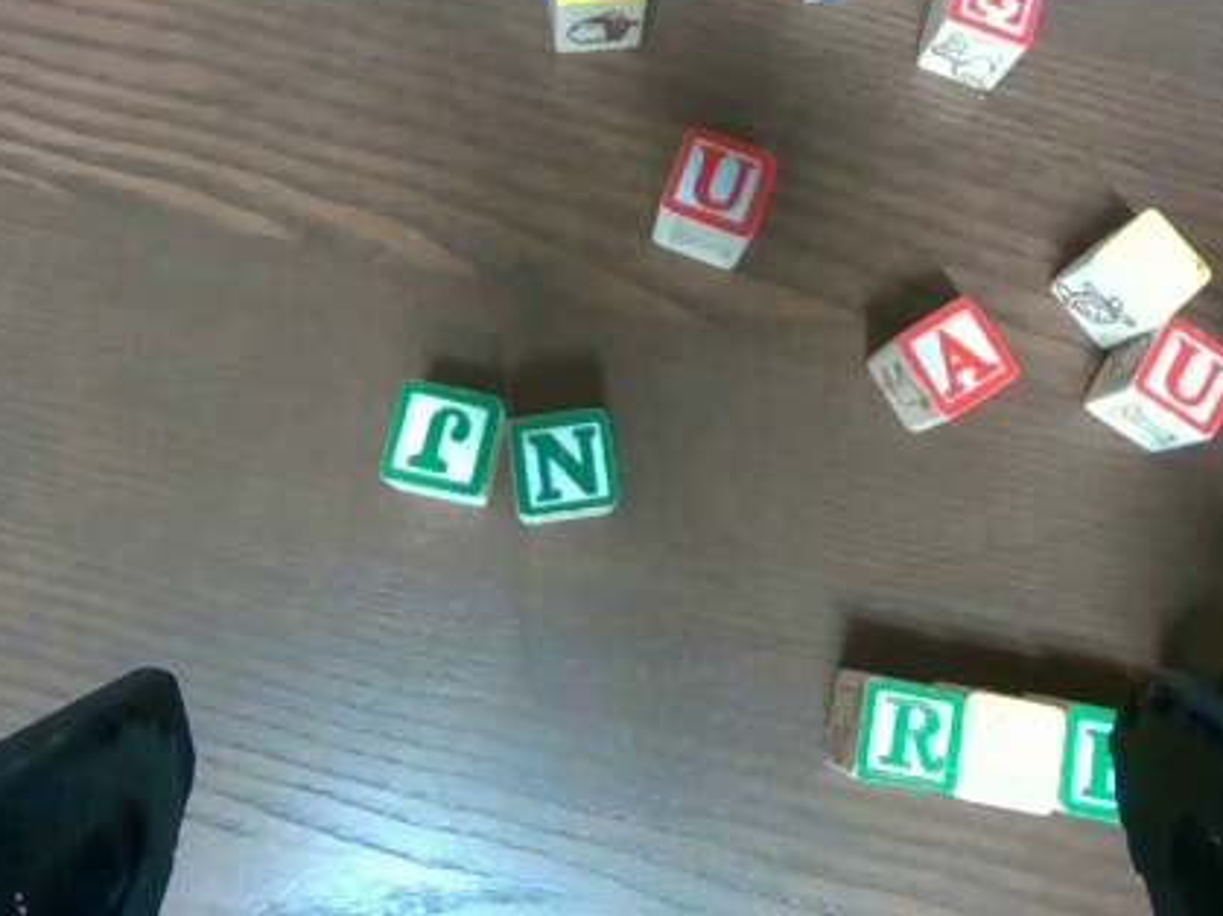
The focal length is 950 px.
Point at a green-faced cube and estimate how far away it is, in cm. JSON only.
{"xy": [445, 424], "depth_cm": 27.3}
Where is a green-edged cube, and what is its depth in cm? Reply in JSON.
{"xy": [1087, 794], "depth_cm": 26.8}
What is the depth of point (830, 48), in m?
0.343
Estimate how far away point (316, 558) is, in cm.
29.2
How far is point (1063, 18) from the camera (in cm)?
35.4
